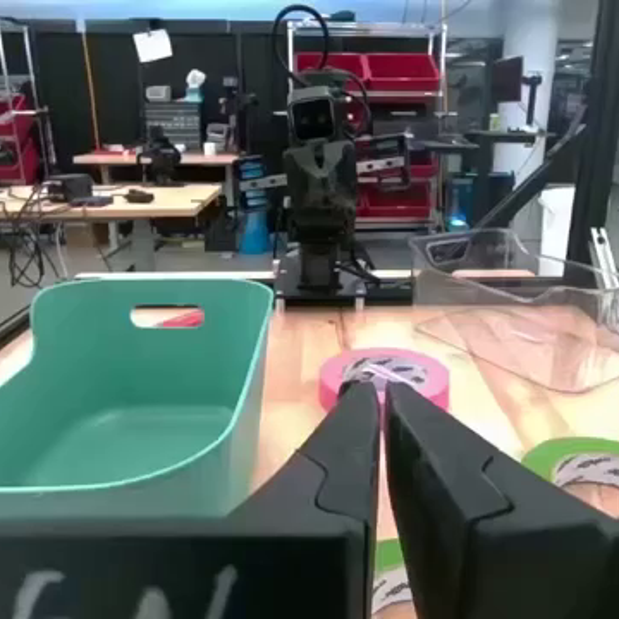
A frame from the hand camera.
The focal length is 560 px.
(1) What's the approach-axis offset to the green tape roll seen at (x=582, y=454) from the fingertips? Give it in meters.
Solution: 0.237 m
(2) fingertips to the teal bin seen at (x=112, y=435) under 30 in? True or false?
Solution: true
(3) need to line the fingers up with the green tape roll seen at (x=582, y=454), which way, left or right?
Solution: right
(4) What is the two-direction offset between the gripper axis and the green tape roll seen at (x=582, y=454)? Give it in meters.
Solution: right 0.164 m, down 0.170 m
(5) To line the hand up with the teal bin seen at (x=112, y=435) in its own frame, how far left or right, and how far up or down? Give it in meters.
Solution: left 0.188 m, down 0.187 m
